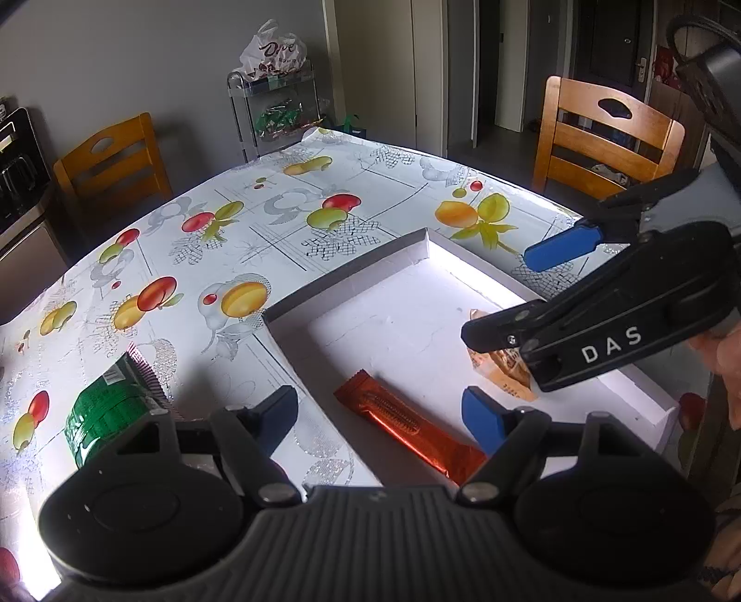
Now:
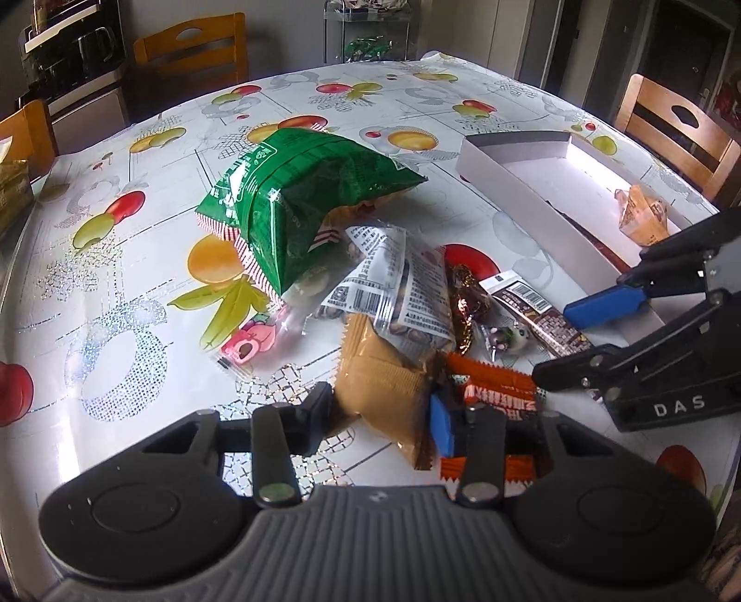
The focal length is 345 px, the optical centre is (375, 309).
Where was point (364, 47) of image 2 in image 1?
[276, 116]
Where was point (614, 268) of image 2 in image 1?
hidden
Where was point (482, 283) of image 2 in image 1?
hidden
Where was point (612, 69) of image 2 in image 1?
[544, 64]
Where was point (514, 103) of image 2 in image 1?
[387, 180]
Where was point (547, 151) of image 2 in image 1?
[394, 265]
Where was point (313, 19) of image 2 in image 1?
[220, 99]
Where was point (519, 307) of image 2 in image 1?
hidden
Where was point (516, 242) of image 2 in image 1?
[315, 441]
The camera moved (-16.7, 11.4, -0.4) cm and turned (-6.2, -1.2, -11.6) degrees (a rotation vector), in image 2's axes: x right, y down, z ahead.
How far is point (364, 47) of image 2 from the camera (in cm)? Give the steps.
Match in image 1: (276, 116)
Lens distortion: too large to triangulate
Estimated depth ~ 116.3 cm
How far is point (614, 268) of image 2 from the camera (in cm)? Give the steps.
Match in image 1: hidden, so can't triangulate
Estimated depth ~ 18.7 cm
